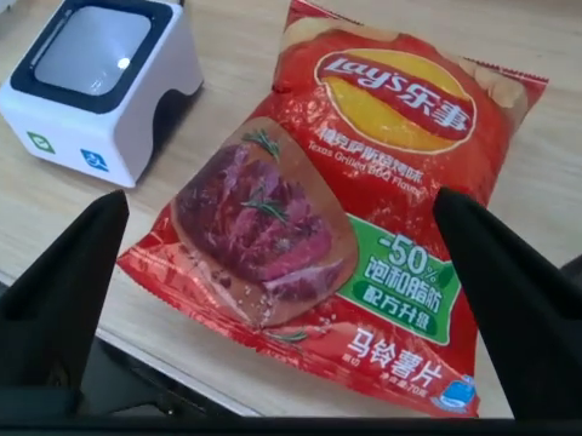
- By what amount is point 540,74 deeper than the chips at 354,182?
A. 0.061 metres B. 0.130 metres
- B
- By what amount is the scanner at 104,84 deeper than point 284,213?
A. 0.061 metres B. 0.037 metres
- A
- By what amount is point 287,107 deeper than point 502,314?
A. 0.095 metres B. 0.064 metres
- A
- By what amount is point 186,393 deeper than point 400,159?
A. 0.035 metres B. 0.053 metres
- A
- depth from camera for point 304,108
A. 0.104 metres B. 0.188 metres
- B
